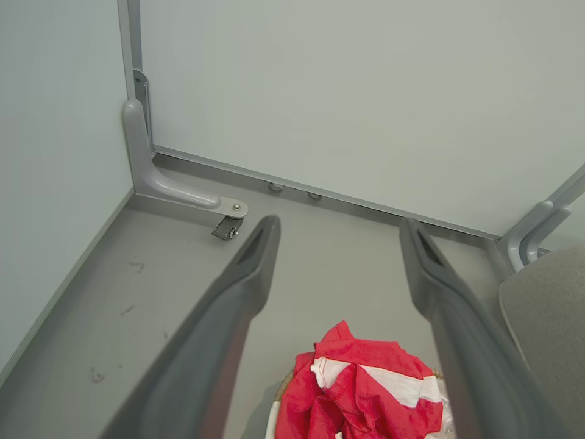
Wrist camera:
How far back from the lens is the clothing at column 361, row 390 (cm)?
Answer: 33.9 centimetres, roughly.
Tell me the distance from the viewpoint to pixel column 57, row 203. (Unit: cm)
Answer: It's about 38.3 centimetres away.
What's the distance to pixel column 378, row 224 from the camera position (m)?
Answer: 0.801 metres, roughly.
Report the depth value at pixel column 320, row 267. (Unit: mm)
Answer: The camera is 660 millimetres from pixel column 320, row 267.
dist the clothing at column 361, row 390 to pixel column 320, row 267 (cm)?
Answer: About 33.4 centimetres apart.
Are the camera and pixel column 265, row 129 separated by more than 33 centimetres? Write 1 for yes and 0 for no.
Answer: 1
